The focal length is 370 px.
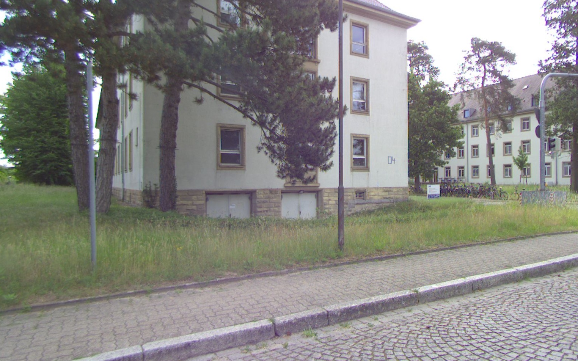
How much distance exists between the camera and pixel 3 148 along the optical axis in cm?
4391

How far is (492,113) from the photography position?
51.6 m

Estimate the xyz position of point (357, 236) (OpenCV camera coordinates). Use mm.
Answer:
(1398, 1100, 7554)

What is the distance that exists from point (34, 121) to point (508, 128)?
65.2m

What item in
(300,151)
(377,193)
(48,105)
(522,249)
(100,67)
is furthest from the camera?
(48,105)

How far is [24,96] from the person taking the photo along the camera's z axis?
4275 cm

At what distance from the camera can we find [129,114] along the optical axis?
2165 cm

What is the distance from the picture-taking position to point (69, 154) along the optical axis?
1377cm

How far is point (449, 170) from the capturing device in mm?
68645

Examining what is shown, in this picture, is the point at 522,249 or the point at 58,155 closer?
the point at 522,249

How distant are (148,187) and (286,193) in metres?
7.32

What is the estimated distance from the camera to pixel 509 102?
4810 centimetres

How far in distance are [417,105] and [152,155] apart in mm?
28233

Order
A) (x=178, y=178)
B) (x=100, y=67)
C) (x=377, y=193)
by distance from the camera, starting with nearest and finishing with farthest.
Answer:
(x=100, y=67) < (x=178, y=178) < (x=377, y=193)

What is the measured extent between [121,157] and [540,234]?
24.6 m

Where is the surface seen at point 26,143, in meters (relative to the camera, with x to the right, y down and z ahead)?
(-28.22, -3.85, 42.00)

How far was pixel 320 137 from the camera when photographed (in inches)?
573

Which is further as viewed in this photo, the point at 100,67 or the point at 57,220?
the point at 57,220

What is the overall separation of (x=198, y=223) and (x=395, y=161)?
59.9 ft

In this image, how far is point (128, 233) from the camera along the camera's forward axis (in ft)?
23.8

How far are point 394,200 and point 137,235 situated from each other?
19292mm

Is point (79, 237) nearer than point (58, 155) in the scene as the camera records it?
Yes

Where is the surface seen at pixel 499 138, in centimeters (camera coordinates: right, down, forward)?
(3493, -660, 5980)
